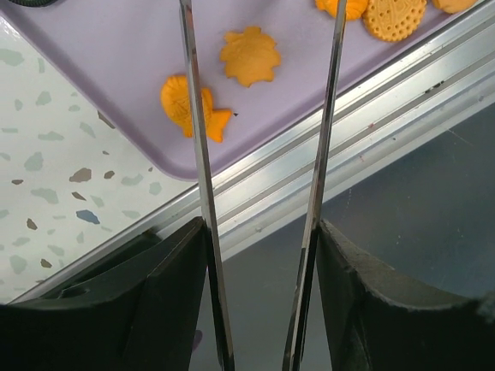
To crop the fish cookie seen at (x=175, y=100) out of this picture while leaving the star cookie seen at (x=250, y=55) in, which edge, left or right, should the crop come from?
Left.
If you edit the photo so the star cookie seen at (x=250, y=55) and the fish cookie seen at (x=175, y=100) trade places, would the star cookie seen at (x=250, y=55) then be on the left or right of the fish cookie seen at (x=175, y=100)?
Left.
